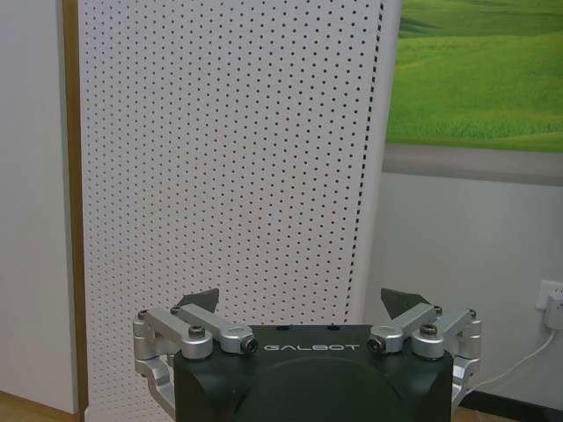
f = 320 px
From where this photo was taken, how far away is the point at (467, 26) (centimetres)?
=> approximately 73.9 centimetres
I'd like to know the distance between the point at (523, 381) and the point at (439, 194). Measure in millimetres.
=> approximately 519 millimetres
